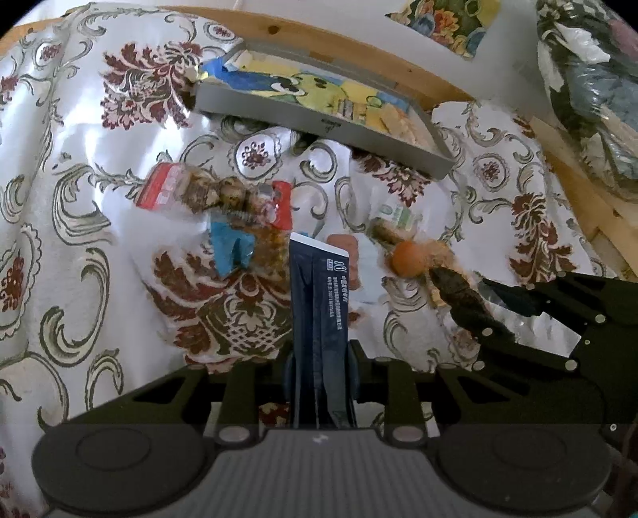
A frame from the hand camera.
If you measured from the camera, would point 430,210 or point 404,273 be closer? -> point 404,273
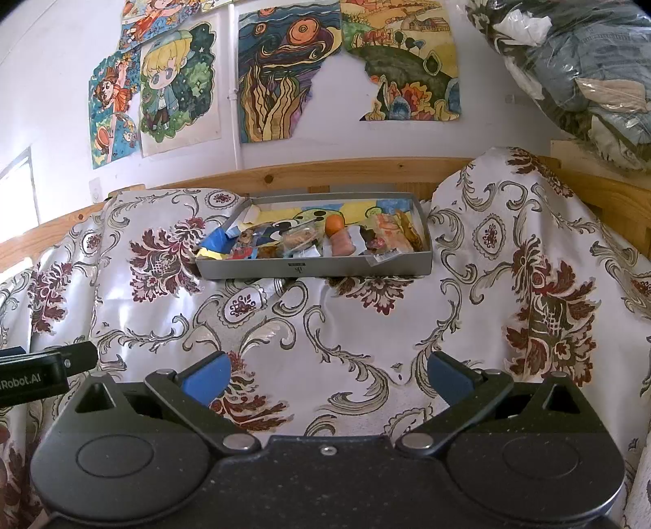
If you measured from the camera, would point 262,77 or point 350,324 be closer? -> point 350,324
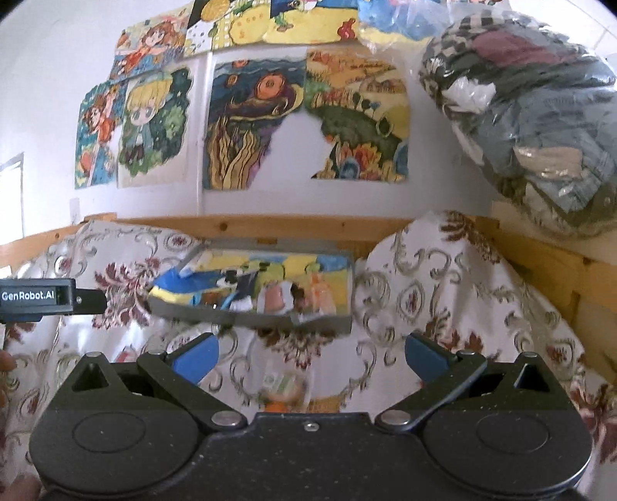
If you measured from the camera, would point 460,306 or point 445,73 be closer? -> point 460,306
